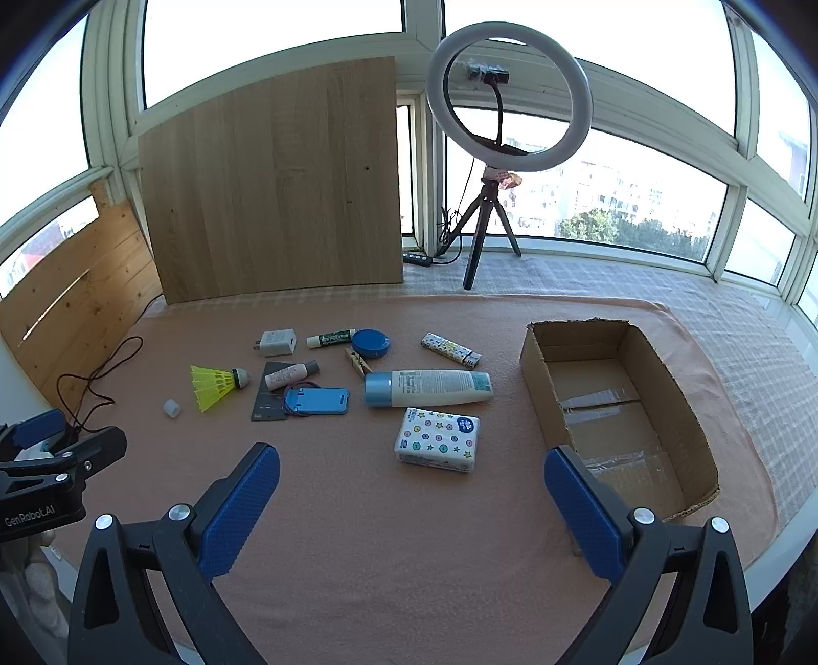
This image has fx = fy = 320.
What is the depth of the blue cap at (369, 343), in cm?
42.1
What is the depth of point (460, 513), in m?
0.267
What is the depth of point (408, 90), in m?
0.398
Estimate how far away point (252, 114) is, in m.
0.379
